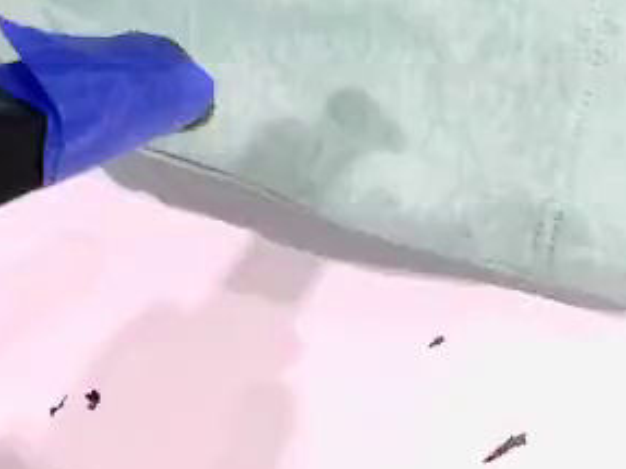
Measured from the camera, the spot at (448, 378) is 15.3 centimeters away.
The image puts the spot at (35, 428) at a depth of 17.0 centimeters.
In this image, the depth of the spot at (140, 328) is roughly 16.8 centimeters.
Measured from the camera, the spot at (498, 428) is 15.0 centimeters away.
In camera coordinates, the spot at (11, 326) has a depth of 17.5 centimeters.
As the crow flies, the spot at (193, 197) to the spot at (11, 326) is 4.2 centimeters.
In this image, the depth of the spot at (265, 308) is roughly 16.3 centimeters.
